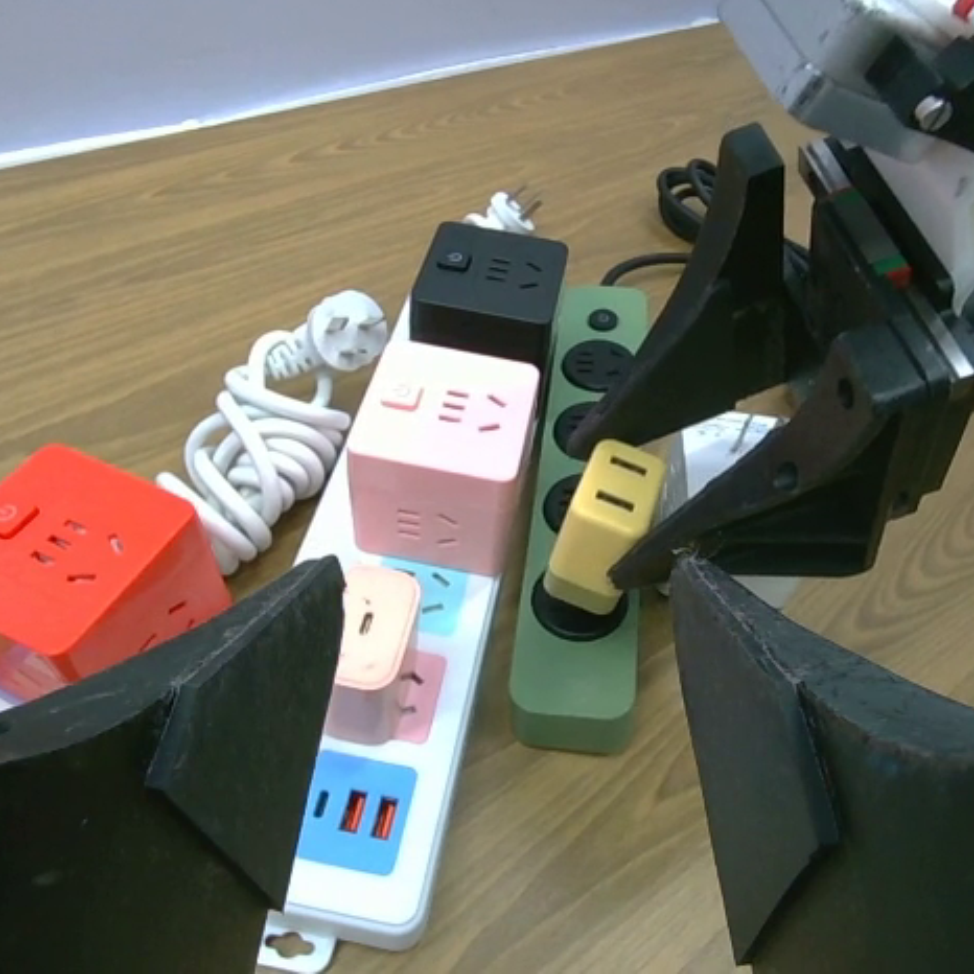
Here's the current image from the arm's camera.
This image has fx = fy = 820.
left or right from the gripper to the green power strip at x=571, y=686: right
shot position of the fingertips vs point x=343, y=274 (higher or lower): lower
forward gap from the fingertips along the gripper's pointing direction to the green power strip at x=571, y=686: 4.6 cm
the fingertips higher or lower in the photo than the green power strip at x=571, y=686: higher
